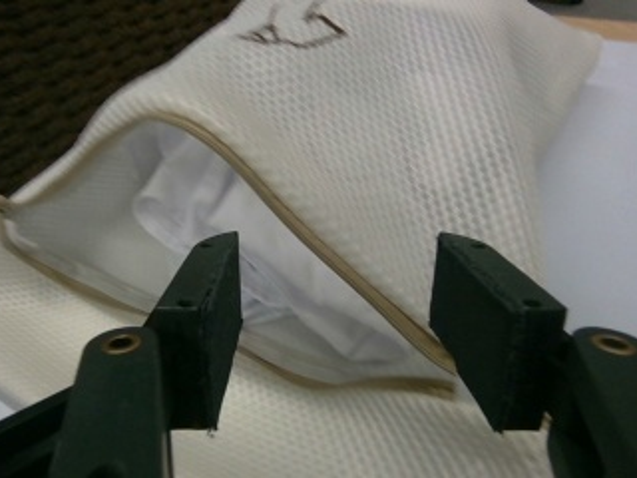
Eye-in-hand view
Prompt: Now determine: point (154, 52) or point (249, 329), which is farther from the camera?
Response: point (154, 52)

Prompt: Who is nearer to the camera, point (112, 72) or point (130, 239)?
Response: point (130, 239)

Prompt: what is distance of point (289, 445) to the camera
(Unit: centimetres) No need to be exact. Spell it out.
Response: seventeen centimetres

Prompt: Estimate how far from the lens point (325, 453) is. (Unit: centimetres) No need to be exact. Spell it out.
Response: sixteen centimetres

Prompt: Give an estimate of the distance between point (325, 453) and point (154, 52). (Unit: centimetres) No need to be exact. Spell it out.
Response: thirty-one centimetres

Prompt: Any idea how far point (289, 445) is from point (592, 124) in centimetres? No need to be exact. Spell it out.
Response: twenty-eight centimetres

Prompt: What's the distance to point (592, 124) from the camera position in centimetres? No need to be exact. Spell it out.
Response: twenty-nine centimetres

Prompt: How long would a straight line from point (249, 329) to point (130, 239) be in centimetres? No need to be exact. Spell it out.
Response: eight centimetres

